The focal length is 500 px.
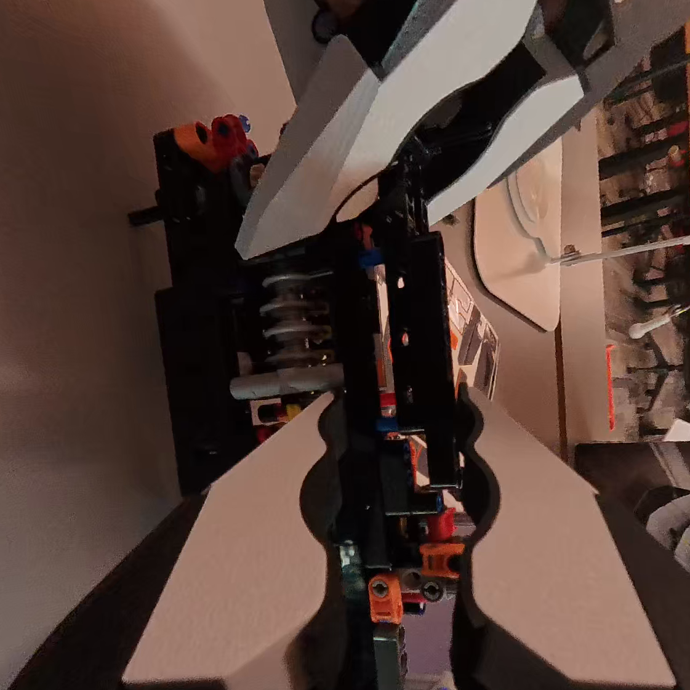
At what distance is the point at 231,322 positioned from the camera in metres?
0.17

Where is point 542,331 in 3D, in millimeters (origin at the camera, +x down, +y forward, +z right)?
(-9, 463, 189)

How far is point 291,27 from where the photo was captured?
0.15 m

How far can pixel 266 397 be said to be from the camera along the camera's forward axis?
157 millimetres

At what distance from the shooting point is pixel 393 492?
0.14m

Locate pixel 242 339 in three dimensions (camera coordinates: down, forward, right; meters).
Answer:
(0.001, 0.172, -0.033)

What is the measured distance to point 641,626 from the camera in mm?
59

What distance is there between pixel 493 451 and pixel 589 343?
527 millimetres

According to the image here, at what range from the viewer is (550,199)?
0.50 meters

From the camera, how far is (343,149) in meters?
0.13

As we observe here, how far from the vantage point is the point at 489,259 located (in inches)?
15.46

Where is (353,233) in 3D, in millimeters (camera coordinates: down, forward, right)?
(-29, 151, 4)

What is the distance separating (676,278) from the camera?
3.69 m
